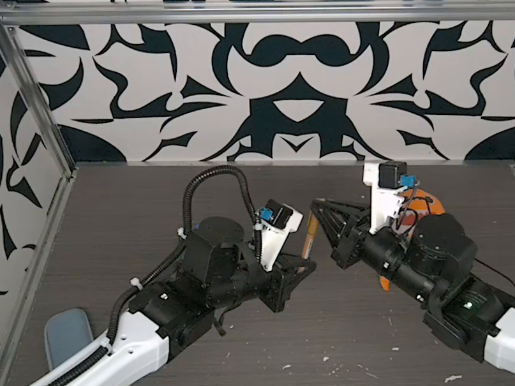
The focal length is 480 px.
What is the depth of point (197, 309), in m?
0.569
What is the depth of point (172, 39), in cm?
103.6
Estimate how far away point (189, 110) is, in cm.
116.5
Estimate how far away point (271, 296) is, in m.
0.671
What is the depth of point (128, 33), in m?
1.017
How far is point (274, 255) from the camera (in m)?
0.660
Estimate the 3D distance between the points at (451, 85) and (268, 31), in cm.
45.0
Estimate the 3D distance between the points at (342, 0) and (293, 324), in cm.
65.1
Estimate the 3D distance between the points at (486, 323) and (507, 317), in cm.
2.5
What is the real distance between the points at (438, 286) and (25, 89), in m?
0.993
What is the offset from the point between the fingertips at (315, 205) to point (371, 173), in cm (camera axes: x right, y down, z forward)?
6.4, -3.8, -8.8
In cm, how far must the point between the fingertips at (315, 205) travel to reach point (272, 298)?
14.8
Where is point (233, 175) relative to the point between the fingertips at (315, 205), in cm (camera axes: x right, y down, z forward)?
-10.8, -3.2, -13.3
